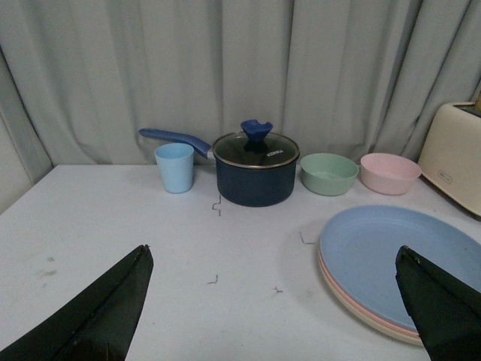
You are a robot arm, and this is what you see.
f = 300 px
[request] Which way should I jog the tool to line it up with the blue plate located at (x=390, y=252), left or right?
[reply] Right!
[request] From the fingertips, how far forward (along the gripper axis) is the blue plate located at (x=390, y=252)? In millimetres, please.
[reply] Estimated 259 millimetres.
